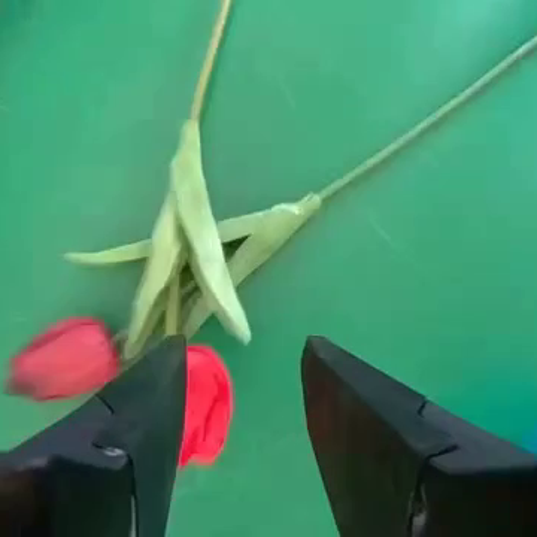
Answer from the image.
In image terms, the vertical direction the leaf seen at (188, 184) must move to reach the pinkish-red flower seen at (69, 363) is down.
For the pinkish-red flower to be centred across the width of the image, it must move to the right.
In this photo, the way the leaf must go, left or right, to reach the pinkish-red flower is left.
